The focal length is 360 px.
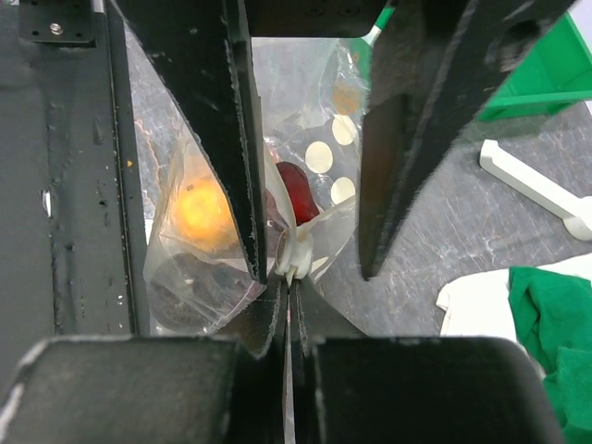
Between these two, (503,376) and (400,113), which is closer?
(503,376)

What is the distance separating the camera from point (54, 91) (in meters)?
0.371

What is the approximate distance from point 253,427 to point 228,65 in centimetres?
6.1

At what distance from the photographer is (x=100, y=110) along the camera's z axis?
37.9 cm

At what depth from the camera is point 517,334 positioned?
0.413 metres

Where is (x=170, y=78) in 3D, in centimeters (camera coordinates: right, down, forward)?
(-2.3, -2.7, 6.7)

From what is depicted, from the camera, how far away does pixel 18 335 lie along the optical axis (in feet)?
0.986

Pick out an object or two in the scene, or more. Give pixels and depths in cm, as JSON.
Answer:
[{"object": "white zipper", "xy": [294, 254], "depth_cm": 12.2}]

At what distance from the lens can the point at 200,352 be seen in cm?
3.4

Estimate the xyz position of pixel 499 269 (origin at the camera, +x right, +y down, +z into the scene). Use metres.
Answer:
(0.259, 0.059, 0.452)

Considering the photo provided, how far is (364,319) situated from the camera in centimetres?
38.6

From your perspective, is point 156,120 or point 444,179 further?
point 444,179

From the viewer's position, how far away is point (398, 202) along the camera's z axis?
9.4cm

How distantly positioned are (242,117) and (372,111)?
1.85 inches

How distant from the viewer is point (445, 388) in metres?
0.031

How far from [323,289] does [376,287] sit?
6.3 cm

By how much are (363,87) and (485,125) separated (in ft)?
0.639

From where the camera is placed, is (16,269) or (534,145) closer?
(16,269)
